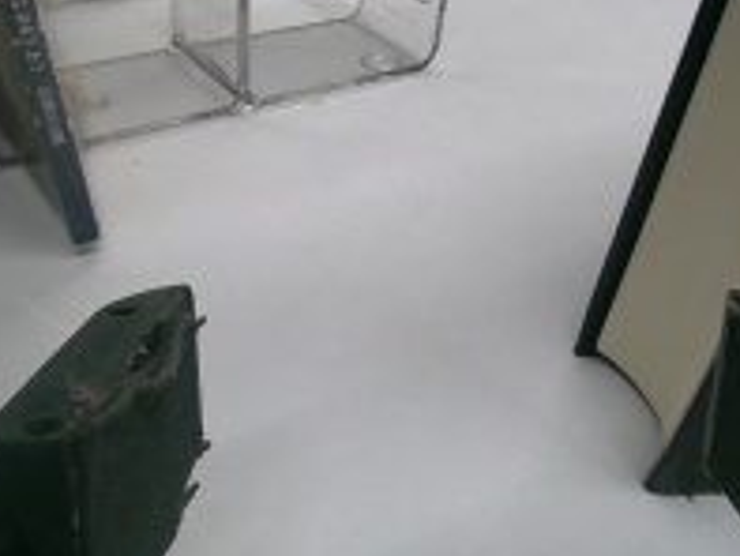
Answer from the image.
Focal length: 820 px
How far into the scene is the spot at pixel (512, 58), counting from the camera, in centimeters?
I'd estimate 31.9 cm.
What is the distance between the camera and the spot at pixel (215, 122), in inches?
That's 9.9 in.
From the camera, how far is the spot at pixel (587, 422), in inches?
Roughly 6.8 in from the viewpoint.
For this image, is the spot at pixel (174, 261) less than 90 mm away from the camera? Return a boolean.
false
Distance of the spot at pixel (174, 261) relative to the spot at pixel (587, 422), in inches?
Around 4.1 in, point to point.
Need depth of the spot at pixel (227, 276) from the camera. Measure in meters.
About 0.197 m.
